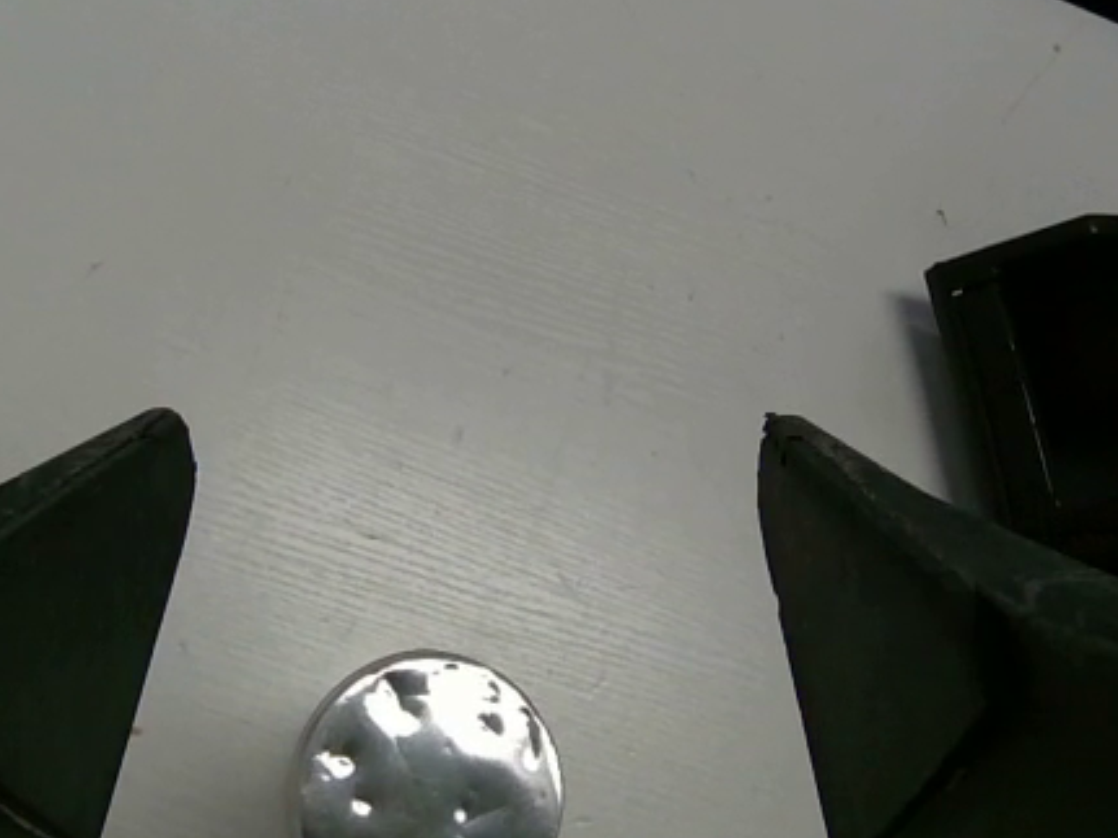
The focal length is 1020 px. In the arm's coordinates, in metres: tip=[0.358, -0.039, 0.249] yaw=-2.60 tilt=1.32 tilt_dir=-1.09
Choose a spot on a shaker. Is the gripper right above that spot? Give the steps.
Shaker: pixel (431, 792)
Where the gripper would land: (333, 641)
Gap right in the image ≈ 0.011 m
Gap up in the image ≈ -0.048 m
Image right, in the arm's axes = (cos(yaw), sin(yaw)) = (cos(-2.60), sin(-2.60)) = (-0.857, -0.516)
Image up, in the arm's axes = (-sin(yaw), cos(yaw)) = (0.516, -0.857)
Move = gap right * image right + gap up * image up = 0.011 * (-0.857, -0.516) + (-0.048) * (0.516, -0.857) = (-0.034, 0.035) m
Goal = tip + move = (0.358, -0.039) + (-0.034, 0.035) = (0.324, -0.004) m
Distance to move = sqrt((-0.034)^2 + 0.035^2) = 0.049 m
Lined up (within 0.02 m)? 0.049 >= 0.02, so no
